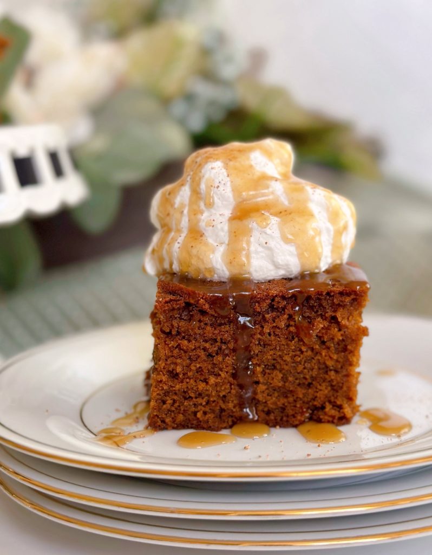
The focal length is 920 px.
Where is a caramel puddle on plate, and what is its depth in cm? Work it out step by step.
Location: (204, 439)
Opposite edges: (177, 441), (234, 438)
Apparent span = sqrt((234 - 177)**2 + (441 - 438)**2) = 57 px
Physical span ~ 1.8 cm
Distance = focal length * physical span / apparent span = 920 * 1.8 / 57 = 29.1 cm
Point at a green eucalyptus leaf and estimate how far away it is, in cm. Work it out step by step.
Location: (131, 140)
Opposite edges: (78, 166), (173, 119)
Apparent span = sqrt((173 - 78)**2 + (166 - 119)**2) = 106 px
Physical span ~ 4.6 cm
Distance = focal length * physical span / apparent span = 920 * 4.6 / 106 = 39.9 cm
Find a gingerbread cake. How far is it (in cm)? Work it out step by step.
Location: (247, 310)
Opposite edges: (242, 143), (260, 421)
Apparent span = sqrt((260 - 242)**2 + (421 - 143)**2) = 279 px
Physical span ~ 8.8 cm
Distance = focal length * physical span / apparent span = 920 * 8.8 / 279 = 29.0 cm
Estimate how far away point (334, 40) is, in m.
0.45
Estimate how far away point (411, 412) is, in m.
0.29
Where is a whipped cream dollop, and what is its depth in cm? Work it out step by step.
Location: (247, 217)
Opposite edges: (151, 217), (354, 217)
Apparent span = 354 - 151 = 203 px
Physical span ~ 6.4 cm
Distance = focal length * physical span / apparent span = 920 * 6.4 / 203 = 29.0 cm
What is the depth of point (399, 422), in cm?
28.6
